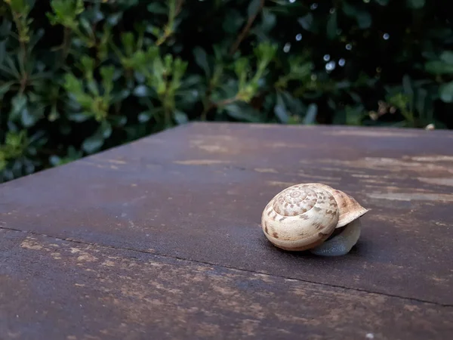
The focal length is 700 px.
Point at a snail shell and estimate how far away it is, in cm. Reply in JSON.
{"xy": [308, 215], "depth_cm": 19.4}
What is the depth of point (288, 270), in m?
0.189
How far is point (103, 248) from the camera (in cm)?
19.8
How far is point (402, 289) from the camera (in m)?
0.182
